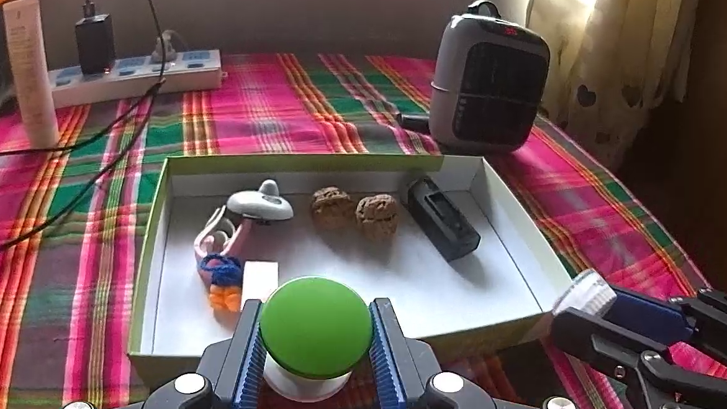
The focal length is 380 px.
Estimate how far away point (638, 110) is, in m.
0.64
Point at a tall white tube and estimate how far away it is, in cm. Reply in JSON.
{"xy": [31, 73], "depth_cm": 25.1}
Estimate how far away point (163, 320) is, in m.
0.19
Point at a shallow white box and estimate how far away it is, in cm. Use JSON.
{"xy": [516, 219], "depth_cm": 24.5}
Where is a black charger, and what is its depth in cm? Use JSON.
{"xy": [442, 219], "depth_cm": 24.6}
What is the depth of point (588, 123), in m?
0.68
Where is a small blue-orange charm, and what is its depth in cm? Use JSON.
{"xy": [221, 281], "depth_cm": 19.3}
